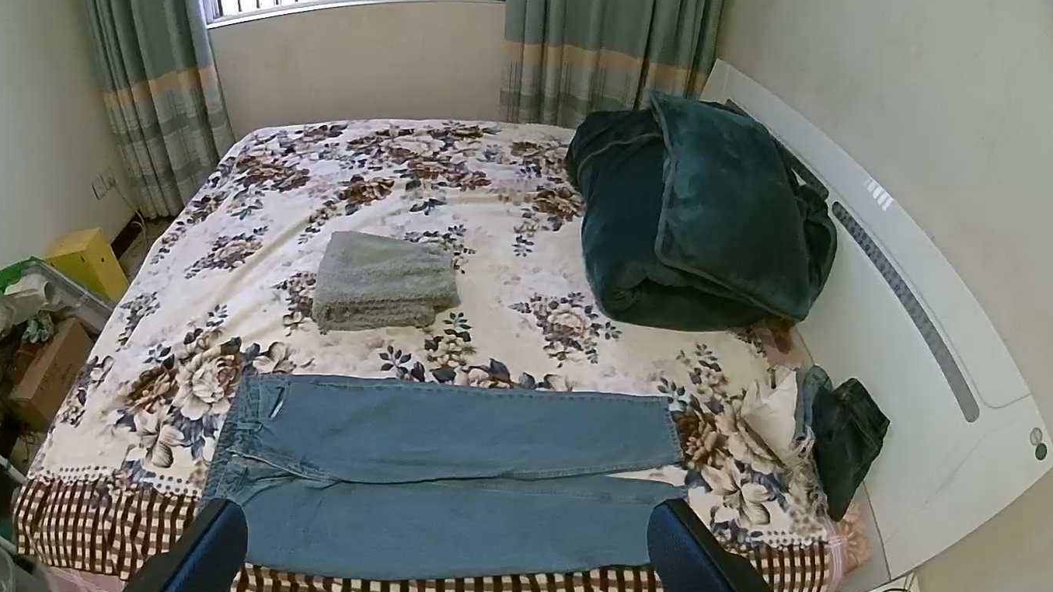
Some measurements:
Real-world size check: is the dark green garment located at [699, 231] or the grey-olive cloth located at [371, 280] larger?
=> The dark green garment
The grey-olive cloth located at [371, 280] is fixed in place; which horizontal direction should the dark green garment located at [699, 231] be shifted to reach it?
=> Left
